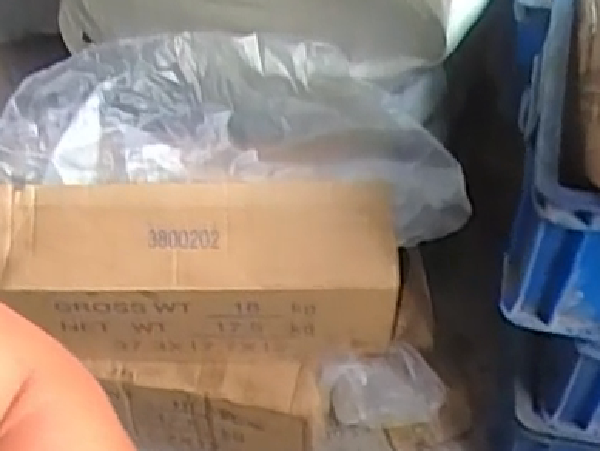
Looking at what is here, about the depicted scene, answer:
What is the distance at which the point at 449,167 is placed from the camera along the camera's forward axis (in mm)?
846

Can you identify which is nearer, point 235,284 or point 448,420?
point 235,284

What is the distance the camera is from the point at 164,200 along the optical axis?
80.7 cm

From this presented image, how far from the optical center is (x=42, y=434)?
34.8 cm

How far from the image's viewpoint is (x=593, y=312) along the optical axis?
688 mm

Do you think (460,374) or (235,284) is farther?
(460,374)

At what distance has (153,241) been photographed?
0.803 metres

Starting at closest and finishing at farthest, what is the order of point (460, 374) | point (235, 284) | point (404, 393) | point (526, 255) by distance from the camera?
1. point (526, 255)
2. point (235, 284)
3. point (404, 393)
4. point (460, 374)

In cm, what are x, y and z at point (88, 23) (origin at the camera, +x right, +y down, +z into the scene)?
(-24.2, -23.0, 104.5)

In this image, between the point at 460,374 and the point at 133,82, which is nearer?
the point at 133,82

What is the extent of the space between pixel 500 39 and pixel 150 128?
0.342m

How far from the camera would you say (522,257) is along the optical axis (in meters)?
0.674

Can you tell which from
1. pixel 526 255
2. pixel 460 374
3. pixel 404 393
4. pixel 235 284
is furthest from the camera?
pixel 460 374

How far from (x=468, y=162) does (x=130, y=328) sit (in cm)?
36.6

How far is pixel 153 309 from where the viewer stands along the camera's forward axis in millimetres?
818

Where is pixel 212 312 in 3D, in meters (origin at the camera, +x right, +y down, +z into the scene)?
(-0.080, 0.079, 0.825)

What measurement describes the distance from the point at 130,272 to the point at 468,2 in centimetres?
38.9

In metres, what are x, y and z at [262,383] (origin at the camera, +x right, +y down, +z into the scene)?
(-0.036, 0.153, 0.877)

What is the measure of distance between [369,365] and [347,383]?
0.028m

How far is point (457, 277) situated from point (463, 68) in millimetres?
235

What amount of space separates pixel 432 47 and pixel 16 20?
0.699 meters

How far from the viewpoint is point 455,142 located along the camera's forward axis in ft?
2.979

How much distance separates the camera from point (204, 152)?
33.24 inches
